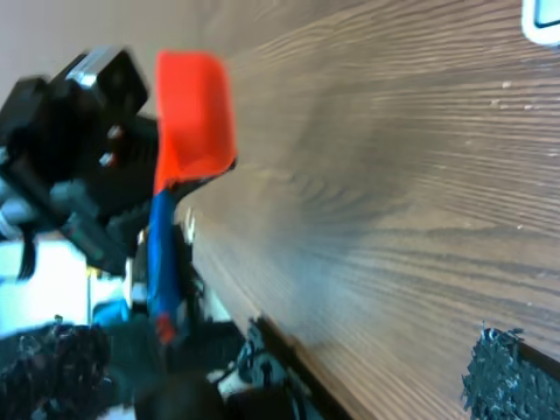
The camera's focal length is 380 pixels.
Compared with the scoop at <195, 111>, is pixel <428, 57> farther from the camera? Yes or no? Yes.
